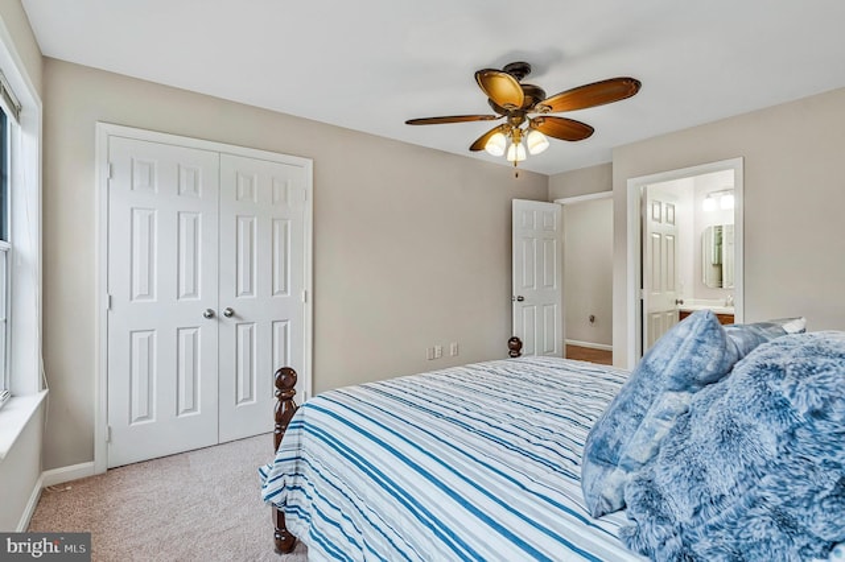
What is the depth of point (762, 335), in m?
1.175
